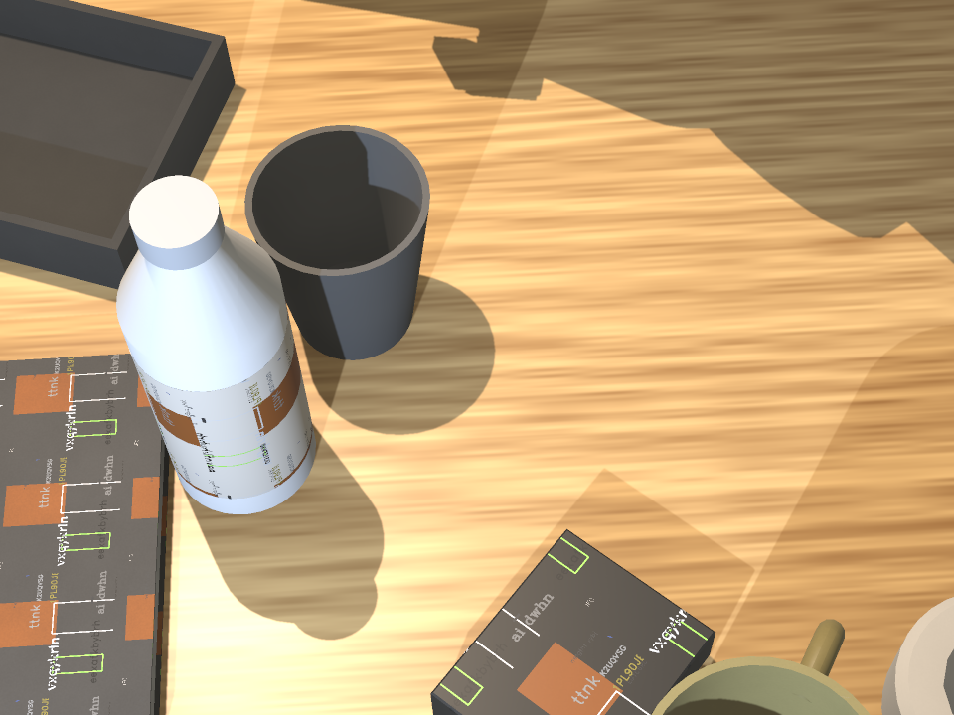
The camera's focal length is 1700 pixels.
Query: What distance separates the cup @ (343, 224) from the bottle @ (215, 351)?
(1) 113 mm
(2) 159 mm
Result: 2
Query: Compute the norm of the vector from pixel (611, 643) to pixel (351, 263).
(1) 218 mm
(2) 118 mm
Result: 1
Query: Is the bottle @ (215, 351) nearer than 1000 mm to the camera or not?
(1) No
(2) Yes
Result: 2
Query: Taking 300 mm as the threshold, is the cup @ (343, 224) beyond it from the camera?
(1) Yes
(2) No
Result: 1
Query: Checking: how far is pixel (707, 122) from pixel (680, 466)?
(1) 353 mm
(2) 182 mm
(3) 1323 mm
(4) 683 mm
Result: 2
